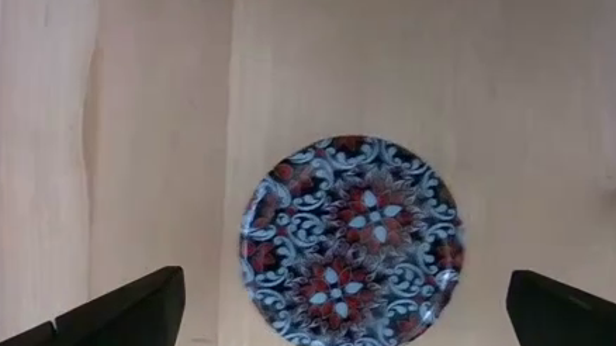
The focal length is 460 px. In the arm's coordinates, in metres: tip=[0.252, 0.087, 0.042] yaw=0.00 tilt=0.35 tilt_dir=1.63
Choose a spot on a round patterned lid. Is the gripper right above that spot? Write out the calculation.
Round patterned lid: pixel (352, 238)
Where the gripper would land: (341, 280)
Gap right in the picture ≈ 0.003 m
Gap up in the picture ≈ 0.011 m
Picture right, in the arm's axes = (cos(yaw), sin(yaw)) = (cos(0.00), sin(0.00)) = (1.000, 0.000)
Picture up, in the arm's axes = (-sin(yaw), cos(yaw)) = (0.000, 1.000)
Move = gap right × picture right + gap up × picture up = 0.003 × (1.000, 0.000) + 0.011 × (0.000, 1.000) = (0.003, 0.011) m
Goal = tip + move = (0.252, 0.087) + (0.003, 0.011) = (0.255, 0.098) m
Length of the move = √(0.003² + 0.011²) = 0.011 m
Lined up (within 0.02 m)? 0.011 < 0.02, so yes
